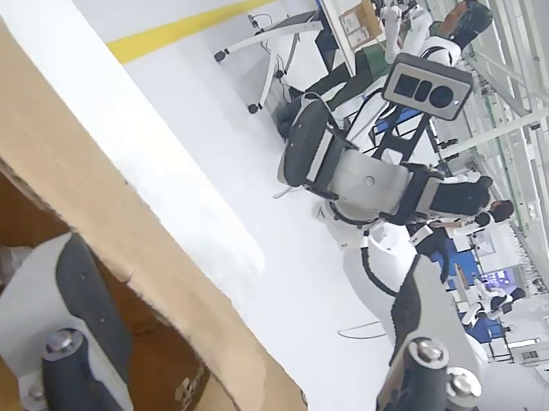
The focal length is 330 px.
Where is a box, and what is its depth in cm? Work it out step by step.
Position in the image: (363, 25)
Endpoints: (353, 8), (370, 42)
Size in the image = √((370 − 353)² + (42 − 8)²) = 38 px
Physical size ≈ 24.3 cm
Distance from the camera = focal length × physical size ÷ size in the image = 330 × 24.3 ÷ 38 = 211.0 cm
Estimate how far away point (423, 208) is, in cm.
23.5
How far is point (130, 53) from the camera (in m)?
1.516
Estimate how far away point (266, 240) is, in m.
2.006
